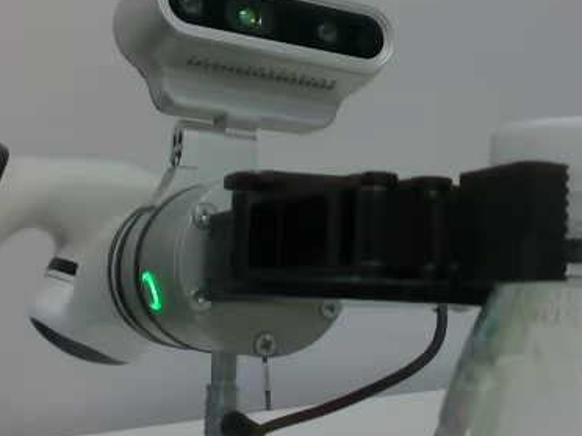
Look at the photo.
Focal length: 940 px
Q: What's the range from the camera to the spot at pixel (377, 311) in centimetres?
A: 77.5
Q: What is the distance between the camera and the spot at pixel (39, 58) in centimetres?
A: 70.6
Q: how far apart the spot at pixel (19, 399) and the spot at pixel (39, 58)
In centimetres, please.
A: 26.2
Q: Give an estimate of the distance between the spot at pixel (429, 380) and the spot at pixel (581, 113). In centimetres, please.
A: 25.2
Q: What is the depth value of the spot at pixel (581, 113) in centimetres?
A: 74.8
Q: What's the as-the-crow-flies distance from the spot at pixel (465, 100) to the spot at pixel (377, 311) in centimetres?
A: 18.5
